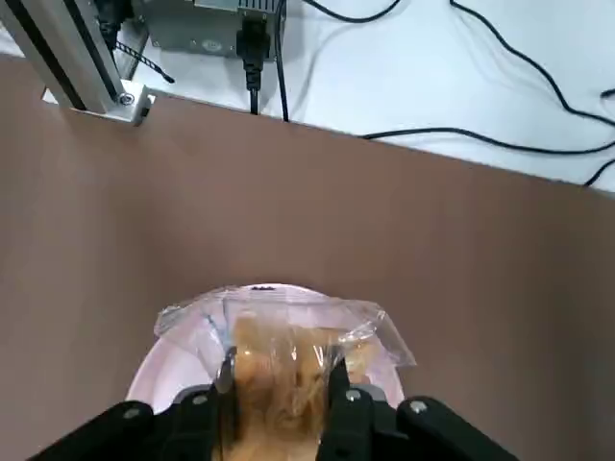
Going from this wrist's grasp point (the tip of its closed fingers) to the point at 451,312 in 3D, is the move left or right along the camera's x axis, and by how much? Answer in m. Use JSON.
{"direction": "right", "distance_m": 0.127}

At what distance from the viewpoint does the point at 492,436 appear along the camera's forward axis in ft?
0.92

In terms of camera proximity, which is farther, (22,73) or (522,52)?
(522,52)

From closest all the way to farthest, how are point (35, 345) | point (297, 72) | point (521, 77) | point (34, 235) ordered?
point (35, 345)
point (34, 235)
point (297, 72)
point (521, 77)

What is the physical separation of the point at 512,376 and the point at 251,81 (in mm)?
334

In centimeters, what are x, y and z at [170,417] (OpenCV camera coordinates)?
(-4.0, 5.3, 10.7)

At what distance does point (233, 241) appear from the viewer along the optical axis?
29.7 centimetres

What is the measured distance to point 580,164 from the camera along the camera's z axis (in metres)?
0.39

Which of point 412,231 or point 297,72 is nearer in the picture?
point 412,231

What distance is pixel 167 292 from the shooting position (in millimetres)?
275

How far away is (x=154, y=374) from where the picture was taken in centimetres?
24.9

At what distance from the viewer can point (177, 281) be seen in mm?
279

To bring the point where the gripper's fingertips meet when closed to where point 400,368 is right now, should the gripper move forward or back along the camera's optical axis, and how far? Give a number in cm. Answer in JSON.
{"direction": "forward", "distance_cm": 12.9}

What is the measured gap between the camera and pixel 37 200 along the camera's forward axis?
28.1 cm

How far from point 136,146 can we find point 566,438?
1.368 ft

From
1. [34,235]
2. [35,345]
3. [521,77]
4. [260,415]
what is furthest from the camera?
[521,77]

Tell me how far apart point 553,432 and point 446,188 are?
0.22m

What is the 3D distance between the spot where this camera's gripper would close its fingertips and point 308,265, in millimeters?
148

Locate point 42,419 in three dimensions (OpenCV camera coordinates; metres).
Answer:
(-0.169, 0.119, 0.235)

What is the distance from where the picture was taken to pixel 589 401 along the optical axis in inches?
11.89

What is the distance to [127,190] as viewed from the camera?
29.6 cm

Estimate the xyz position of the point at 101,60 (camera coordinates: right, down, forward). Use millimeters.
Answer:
(-155, -129, 275)

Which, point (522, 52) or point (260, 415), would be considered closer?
point (260, 415)

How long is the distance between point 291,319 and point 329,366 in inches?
1.17

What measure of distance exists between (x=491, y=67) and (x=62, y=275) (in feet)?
1.53

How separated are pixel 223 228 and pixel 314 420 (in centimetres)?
20.0

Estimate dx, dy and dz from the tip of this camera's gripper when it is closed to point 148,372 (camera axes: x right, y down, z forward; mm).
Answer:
(-98, 39, 91)
